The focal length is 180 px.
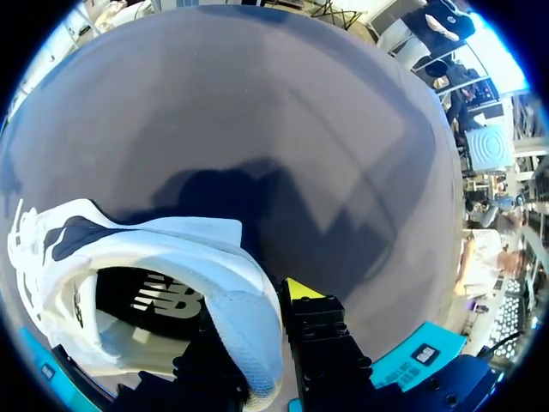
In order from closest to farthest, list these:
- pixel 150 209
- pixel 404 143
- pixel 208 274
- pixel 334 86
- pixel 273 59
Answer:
pixel 208 274 → pixel 150 209 → pixel 273 59 → pixel 334 86 → pixel 404 143

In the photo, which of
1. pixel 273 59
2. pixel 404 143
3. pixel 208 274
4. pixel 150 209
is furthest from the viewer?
pixel 404 143

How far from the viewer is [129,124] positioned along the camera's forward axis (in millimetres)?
119

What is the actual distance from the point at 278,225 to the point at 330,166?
0.080 meters

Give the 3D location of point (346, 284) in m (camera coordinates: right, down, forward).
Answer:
(0.081, 0.082, 0.178)

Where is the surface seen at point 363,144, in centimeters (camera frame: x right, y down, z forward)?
(10.7, -7.8, 18.7)

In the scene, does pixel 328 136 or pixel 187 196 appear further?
pixel 328 136

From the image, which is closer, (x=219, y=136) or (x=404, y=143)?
(x=219, y=136)

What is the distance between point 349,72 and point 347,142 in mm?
128

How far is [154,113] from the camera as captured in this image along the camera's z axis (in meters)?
0.126

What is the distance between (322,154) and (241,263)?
135 millimetres

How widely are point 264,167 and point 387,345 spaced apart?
0.363m

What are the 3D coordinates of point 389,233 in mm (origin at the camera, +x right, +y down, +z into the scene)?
(149, 30, 198)

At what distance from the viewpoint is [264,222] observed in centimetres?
15.4

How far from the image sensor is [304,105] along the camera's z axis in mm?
167

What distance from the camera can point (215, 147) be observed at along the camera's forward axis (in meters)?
0.143

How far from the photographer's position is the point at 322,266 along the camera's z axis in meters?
0.170

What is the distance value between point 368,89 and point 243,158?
21.9 cm

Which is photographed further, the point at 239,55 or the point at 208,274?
the point at 239,55

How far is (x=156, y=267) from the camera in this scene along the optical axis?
7.1cm

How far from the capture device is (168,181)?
0.434 feet

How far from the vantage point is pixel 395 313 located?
0.690 ft

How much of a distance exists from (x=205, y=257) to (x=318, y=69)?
23.9 centimetres
